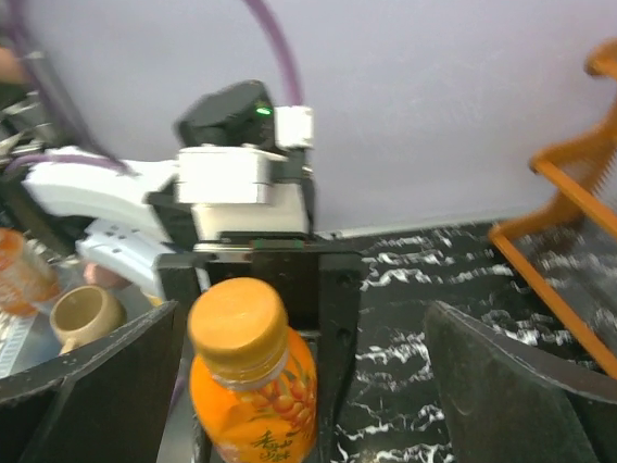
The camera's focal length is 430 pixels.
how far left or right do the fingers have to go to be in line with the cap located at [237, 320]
2.5 centimetres to the left
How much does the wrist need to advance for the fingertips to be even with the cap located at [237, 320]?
about 0.7 centimetres
